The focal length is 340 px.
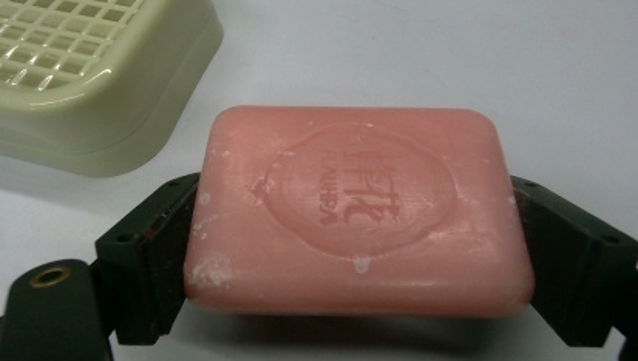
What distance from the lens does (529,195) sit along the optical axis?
7.8 cm

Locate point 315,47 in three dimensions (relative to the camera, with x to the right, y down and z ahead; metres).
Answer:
(-0.001, -0.056, 0.139)

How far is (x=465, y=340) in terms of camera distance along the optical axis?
0.090m

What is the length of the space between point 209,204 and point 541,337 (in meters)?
0.094

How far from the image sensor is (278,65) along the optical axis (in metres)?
0.134

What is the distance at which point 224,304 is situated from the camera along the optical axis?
63 millimetres

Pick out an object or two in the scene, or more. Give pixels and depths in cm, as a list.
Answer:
- soap dish (90, 73): 8.9 cm
- soap bar (357, 210): 6.9 cm

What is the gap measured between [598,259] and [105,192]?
130 millimetres

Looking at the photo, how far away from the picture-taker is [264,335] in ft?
0.296

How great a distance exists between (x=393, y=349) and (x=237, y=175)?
2.43 inches

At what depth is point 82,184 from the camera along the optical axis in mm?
110

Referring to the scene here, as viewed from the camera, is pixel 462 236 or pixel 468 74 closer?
pixel 462 236

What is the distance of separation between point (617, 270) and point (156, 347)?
10.5 centimetres

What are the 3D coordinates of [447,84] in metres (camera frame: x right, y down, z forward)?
(0.050, -0.038, 0.131)

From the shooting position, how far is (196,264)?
0.210 feet

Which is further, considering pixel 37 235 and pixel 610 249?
pixel 37 235

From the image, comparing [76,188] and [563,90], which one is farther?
[563,90]

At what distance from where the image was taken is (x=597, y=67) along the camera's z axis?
0.446 ft
